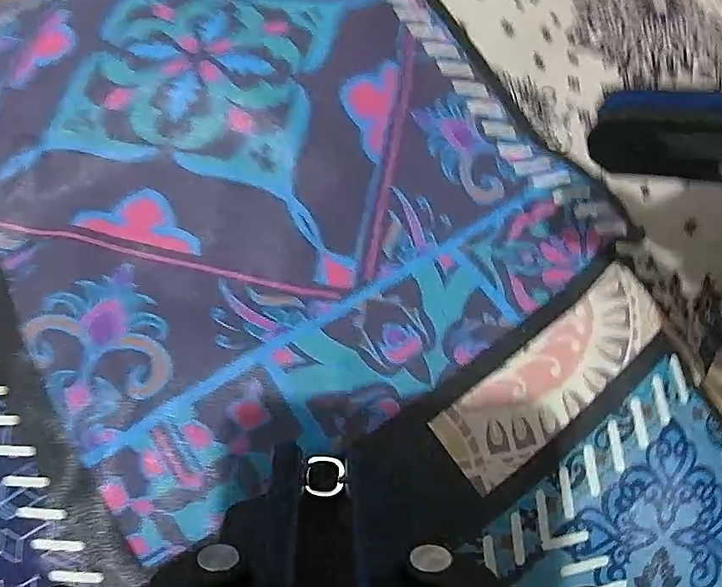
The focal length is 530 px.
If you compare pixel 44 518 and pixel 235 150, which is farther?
pixel 235 150

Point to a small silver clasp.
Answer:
(323, 477)

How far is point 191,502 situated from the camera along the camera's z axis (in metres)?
0.123

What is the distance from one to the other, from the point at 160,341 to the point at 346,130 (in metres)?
0.092

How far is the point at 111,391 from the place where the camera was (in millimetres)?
131

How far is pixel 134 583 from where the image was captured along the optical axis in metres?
0.113

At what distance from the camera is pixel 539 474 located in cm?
13.7

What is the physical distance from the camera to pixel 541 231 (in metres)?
0.173

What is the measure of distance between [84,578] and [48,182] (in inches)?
4.84

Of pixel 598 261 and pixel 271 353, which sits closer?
pixel 271 353

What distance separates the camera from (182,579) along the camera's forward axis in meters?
0.069

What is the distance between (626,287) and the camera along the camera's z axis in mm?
161

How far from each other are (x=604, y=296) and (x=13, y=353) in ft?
0.612

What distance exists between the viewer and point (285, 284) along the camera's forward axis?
0.505 feet

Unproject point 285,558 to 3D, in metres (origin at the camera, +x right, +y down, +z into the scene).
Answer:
(-0.012, 0.043, 0.076)

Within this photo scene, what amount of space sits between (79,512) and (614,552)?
0.150 metres

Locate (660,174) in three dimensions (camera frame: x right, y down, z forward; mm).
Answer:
(76, -31, 115)

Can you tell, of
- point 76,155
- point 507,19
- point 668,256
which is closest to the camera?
point 76,155
